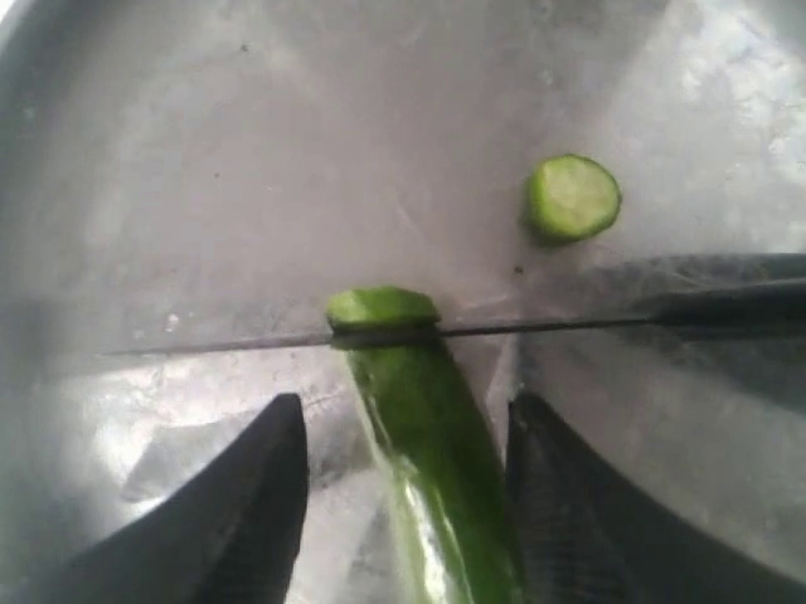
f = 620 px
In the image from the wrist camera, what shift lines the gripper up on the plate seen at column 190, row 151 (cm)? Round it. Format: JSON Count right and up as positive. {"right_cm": -5, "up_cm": 5}
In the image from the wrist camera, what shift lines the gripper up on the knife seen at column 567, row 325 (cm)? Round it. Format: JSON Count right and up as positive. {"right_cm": 4, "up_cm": 0}
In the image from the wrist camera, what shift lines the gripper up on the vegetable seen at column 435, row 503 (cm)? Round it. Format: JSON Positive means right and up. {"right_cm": 0, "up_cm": -1}
